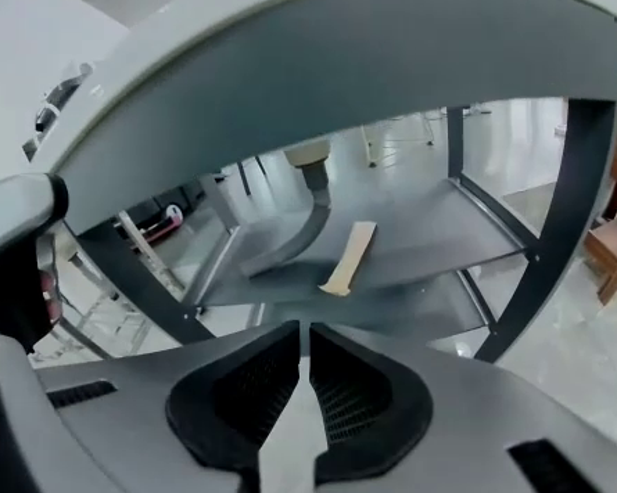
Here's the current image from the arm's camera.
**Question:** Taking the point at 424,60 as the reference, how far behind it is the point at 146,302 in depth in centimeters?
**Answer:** 22.0

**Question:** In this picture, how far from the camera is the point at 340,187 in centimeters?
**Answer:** 91.6

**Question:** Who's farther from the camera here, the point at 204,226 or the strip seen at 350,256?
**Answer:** point at 204,226

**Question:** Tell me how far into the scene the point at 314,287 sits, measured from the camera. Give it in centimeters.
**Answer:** 36.2

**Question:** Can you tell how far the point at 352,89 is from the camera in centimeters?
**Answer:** 9.4

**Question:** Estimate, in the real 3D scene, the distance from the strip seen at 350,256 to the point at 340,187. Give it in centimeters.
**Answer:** 60.9

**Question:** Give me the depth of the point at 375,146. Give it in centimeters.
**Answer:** 121.0

